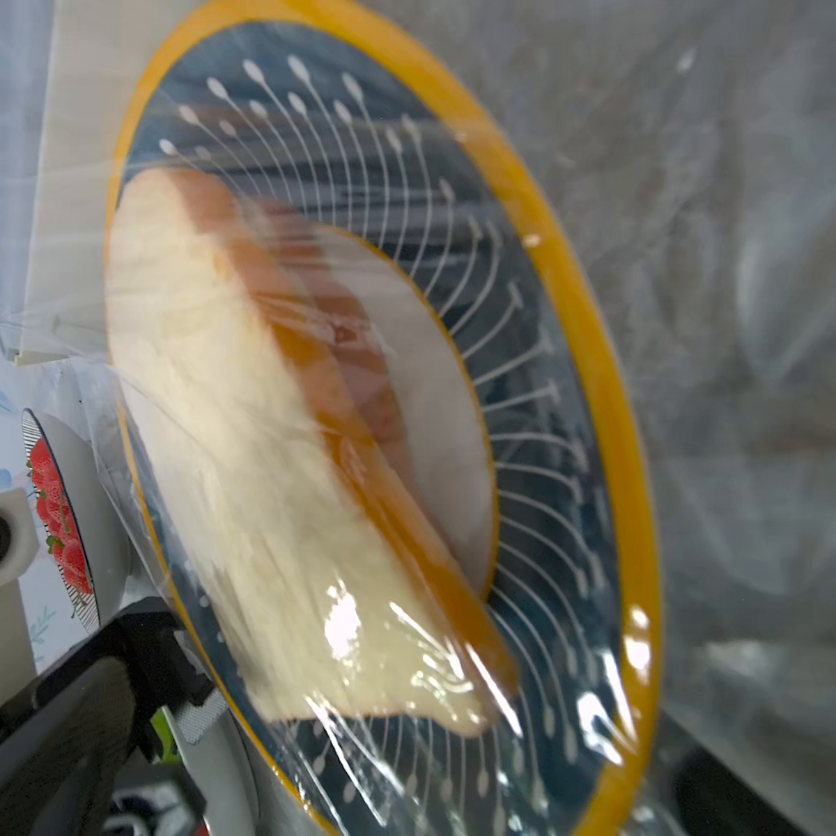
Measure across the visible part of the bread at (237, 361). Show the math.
Real span ~ 13.8 cm
Endpoints: (152, 170), (396, 714)
Apparent span = sqrt((396 - 152)**2 + (714 - 170)**2) = 596 px
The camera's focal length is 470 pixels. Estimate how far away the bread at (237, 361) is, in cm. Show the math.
Distance = focal length * real span / apparent span = 470 * 13.8 / 596 = 10.9 cm
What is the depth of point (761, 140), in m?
0.07
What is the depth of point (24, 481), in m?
0.68
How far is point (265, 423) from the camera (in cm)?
10.9
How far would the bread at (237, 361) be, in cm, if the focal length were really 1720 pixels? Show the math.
Distance = focal length * real span / apparent span = 1720 * 13.8 / 596 = 39.8 cm
